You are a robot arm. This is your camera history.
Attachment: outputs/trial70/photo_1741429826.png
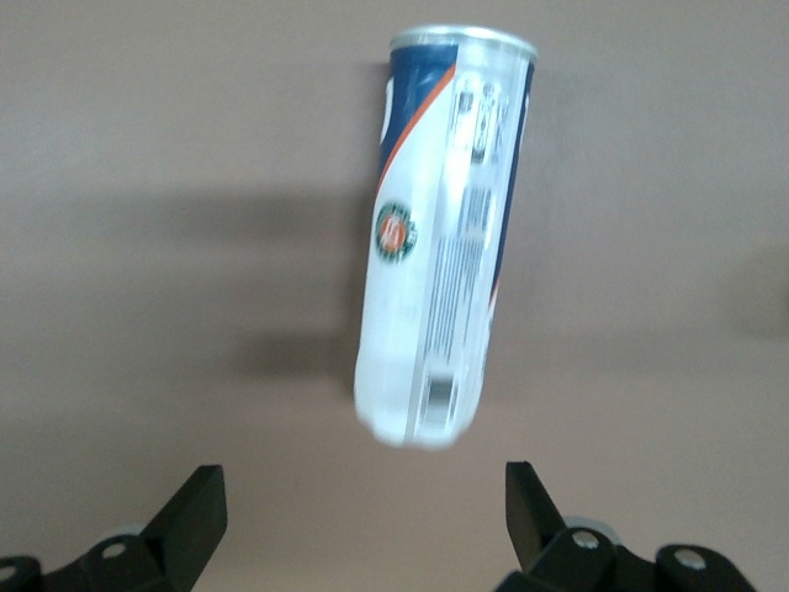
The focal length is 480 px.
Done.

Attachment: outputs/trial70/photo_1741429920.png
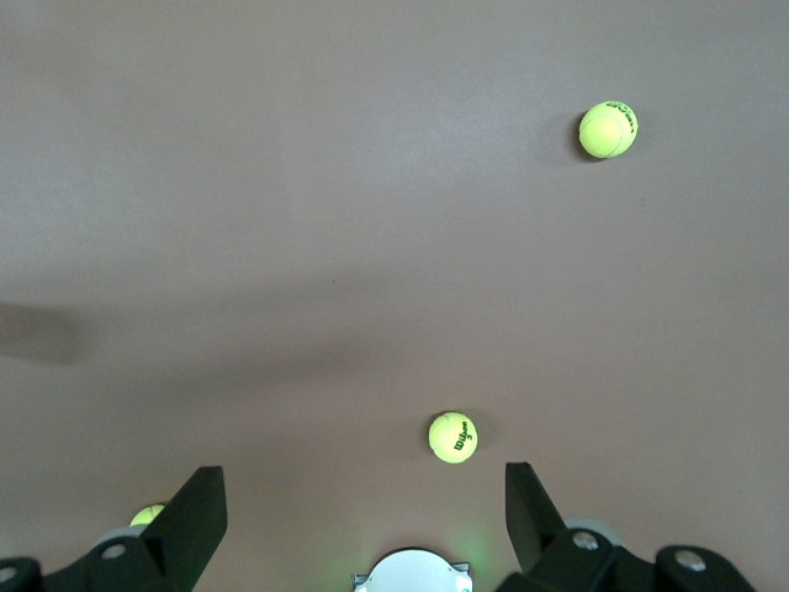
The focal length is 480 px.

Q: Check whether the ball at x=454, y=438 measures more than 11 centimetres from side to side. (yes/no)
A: No
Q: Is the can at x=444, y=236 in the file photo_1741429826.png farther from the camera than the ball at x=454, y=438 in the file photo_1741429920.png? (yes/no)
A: No
